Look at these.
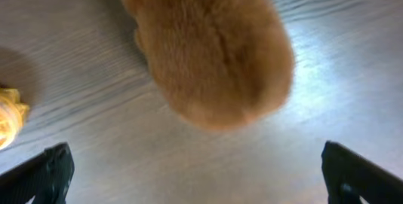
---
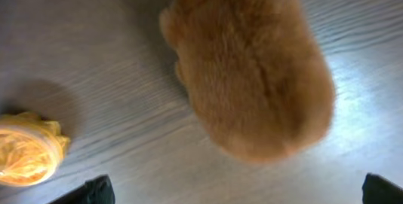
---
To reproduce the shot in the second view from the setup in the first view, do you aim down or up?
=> up
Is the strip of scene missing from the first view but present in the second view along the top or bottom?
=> top
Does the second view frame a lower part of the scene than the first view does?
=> no
